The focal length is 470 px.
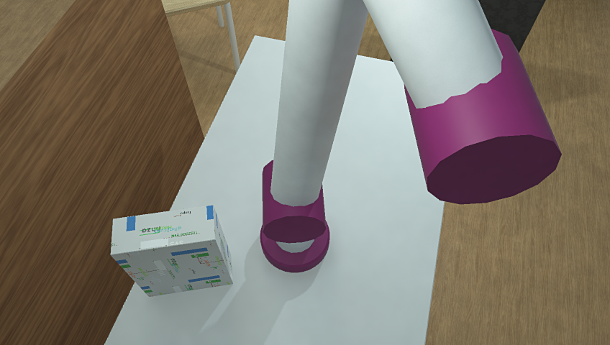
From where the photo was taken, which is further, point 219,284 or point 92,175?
point 92,175

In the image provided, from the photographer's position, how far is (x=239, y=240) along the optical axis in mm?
978

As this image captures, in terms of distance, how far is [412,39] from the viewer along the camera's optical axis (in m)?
0.374

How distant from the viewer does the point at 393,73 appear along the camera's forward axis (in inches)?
48.34

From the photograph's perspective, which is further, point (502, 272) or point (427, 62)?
point (502, 272)

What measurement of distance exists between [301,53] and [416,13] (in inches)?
6.28

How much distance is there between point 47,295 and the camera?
1114mm

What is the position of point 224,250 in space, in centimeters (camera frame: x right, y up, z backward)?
(-14.6, -14.1, -84.8)

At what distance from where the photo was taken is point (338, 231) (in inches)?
38.91

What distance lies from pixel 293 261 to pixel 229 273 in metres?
0.125

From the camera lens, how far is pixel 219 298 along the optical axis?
913mm

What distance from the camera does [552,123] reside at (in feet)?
7.143

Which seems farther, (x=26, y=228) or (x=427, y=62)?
(x=26, y=228)

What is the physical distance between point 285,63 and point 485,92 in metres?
0.240

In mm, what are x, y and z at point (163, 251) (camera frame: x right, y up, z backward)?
(-227, -128, -756)

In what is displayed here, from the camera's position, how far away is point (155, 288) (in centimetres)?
88.3

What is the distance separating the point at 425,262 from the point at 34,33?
2484 millimetres
